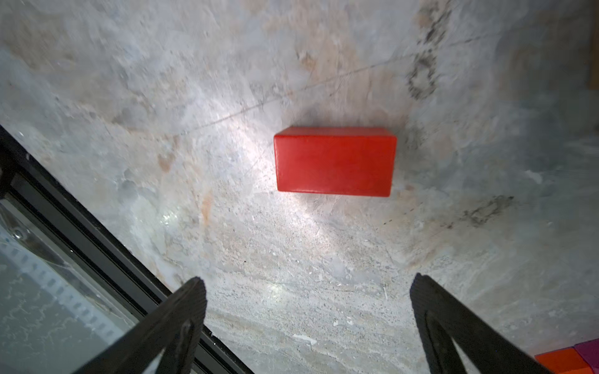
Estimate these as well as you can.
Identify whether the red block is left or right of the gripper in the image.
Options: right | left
right
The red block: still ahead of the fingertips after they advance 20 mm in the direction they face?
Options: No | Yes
Yes
